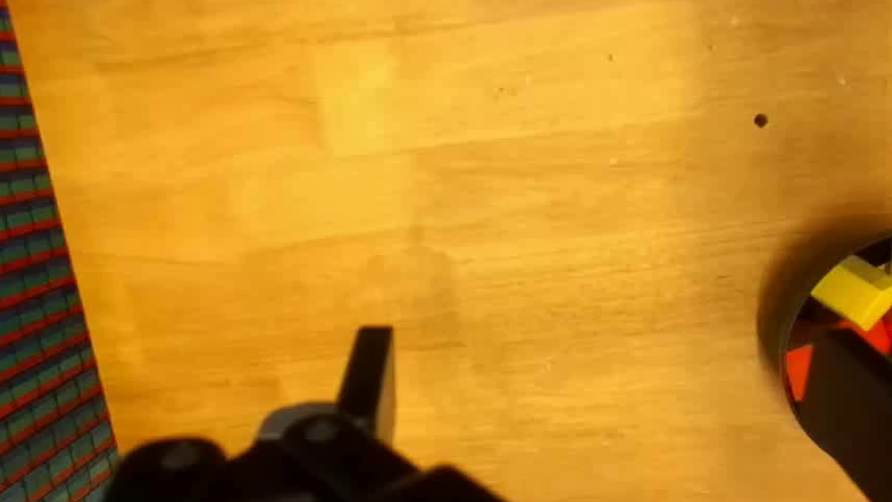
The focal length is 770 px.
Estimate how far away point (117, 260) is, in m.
0.594
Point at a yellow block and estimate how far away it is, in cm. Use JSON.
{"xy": [855, 290], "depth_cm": 52.4}
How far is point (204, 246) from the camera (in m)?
0.584
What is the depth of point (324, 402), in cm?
60.4
